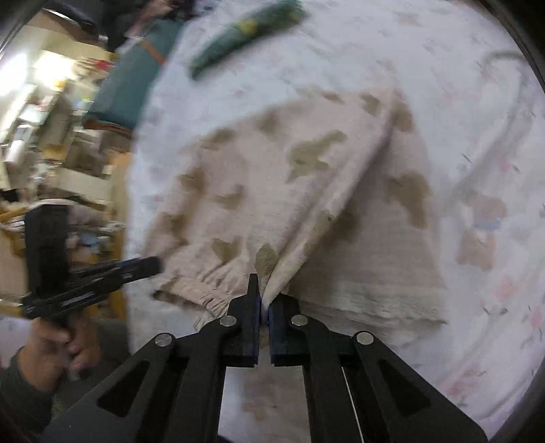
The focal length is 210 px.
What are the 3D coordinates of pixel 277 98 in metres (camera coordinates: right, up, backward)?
(0.017, 0.180, -0.256)

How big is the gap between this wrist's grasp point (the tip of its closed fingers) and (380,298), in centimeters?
9.8

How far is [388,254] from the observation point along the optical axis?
0.153 metres

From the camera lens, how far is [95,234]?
1188 mm

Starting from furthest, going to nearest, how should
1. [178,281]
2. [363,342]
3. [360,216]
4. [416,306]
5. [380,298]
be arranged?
[178,281] > [360,216] > [380,298] > [416,306] > [363,342]

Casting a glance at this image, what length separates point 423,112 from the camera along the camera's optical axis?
141 millimetres

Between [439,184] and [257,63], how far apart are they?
349mm

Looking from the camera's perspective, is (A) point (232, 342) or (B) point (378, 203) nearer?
(A) point (232, 342)

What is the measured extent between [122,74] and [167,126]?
32.2cm

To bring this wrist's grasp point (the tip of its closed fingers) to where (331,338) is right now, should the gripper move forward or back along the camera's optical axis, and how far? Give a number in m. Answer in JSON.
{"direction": "back", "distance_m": 0.061}

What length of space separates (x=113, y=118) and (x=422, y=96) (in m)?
0.646

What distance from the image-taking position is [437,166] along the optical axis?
133 millimetres

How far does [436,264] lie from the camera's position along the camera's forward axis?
0.125 m

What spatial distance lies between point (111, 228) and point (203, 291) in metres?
1.677

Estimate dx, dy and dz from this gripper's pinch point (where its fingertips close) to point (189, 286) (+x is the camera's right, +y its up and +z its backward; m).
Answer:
(-0.075, -0.022, -0.062)

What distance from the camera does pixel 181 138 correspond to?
0.372 metres

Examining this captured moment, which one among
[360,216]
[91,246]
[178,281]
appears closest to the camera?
[360,216]

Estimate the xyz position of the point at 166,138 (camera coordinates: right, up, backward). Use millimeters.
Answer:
(-223, 198, -406)

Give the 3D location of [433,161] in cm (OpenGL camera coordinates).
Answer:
(15.0, 5.8, -13.6)

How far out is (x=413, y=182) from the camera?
0.483 ft

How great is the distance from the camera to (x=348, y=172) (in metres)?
0.149

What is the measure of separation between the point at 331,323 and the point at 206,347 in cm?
13.4

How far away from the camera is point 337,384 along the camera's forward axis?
47mm

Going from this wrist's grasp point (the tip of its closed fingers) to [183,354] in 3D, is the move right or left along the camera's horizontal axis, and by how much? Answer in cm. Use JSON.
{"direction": "left", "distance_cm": 3.1}

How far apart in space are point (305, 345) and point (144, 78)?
803mm

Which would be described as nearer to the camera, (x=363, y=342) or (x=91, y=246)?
(x=363, y=342)

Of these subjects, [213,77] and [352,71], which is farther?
[213,77]
